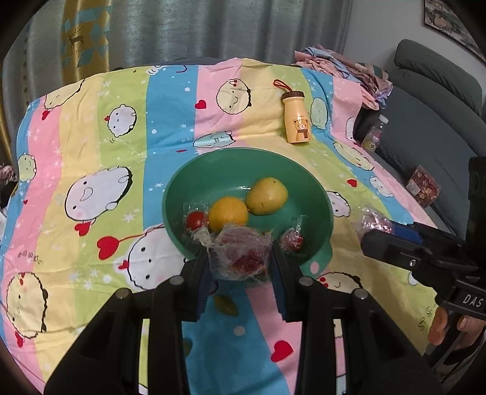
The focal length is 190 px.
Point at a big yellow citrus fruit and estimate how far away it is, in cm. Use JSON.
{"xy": [228, 210], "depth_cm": 23.5}
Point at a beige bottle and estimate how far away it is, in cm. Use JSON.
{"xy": [297, 126], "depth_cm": 43.3}
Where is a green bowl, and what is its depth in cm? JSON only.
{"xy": [228, 172], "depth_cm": 29.7}
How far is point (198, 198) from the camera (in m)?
0.273
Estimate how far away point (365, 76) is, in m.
0.469
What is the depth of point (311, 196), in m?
0.257
